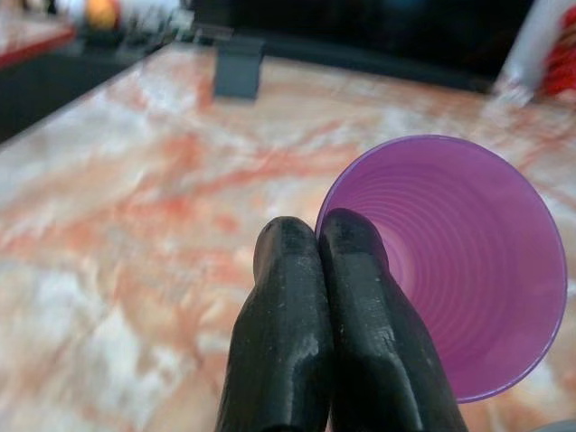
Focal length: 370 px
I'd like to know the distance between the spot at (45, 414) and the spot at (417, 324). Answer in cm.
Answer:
20.8
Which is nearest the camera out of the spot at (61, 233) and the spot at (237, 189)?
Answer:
spot at (61, 233)
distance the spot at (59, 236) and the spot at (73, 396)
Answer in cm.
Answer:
13.8
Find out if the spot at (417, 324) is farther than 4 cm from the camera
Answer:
Yes.
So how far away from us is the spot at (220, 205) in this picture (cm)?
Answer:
34.3
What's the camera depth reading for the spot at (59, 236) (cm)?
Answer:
28.7
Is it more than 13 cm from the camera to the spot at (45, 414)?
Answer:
Yes.
